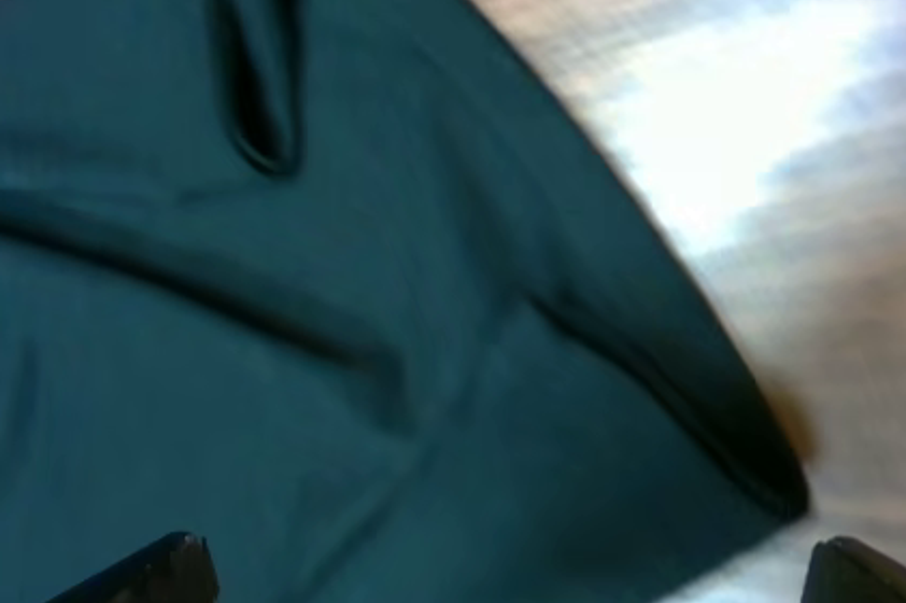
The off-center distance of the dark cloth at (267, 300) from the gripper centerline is 7.7 cm left.
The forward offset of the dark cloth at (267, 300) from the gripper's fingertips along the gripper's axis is 13.0 cm.
